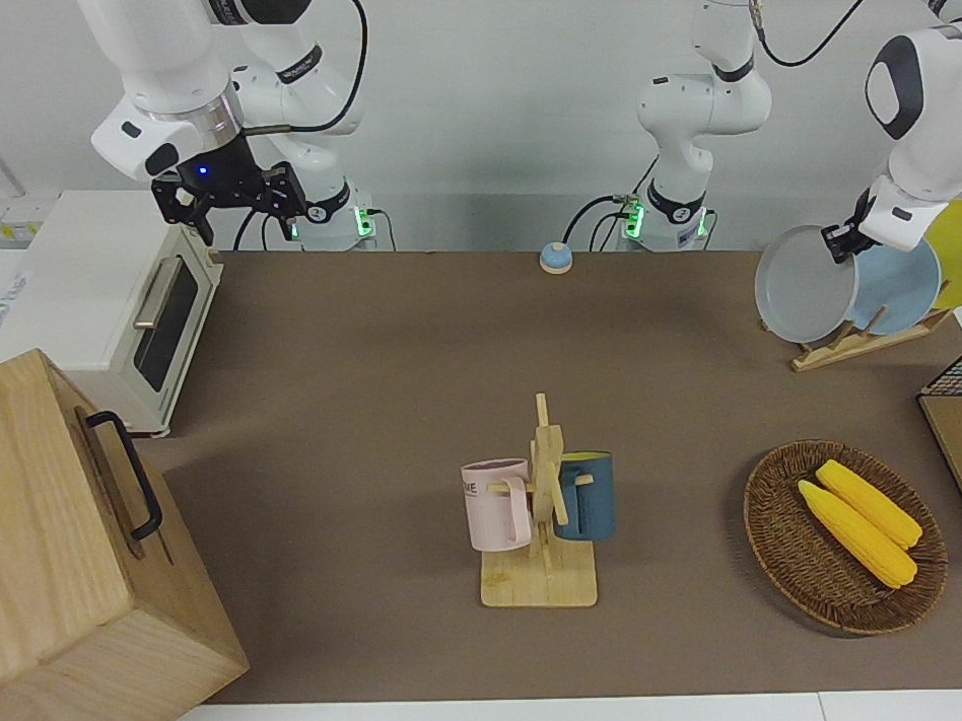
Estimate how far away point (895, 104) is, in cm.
67.5
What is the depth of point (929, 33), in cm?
66.2
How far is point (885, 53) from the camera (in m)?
0.68
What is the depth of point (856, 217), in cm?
82.0
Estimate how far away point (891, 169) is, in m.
0.72
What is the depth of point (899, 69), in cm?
66.7
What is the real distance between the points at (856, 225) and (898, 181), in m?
0.11
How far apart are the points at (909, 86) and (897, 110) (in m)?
0.02
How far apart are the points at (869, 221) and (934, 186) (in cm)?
7.1
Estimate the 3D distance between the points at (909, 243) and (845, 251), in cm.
17.0
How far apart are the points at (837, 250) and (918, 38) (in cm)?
28.9
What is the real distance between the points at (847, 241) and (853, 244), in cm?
1.4
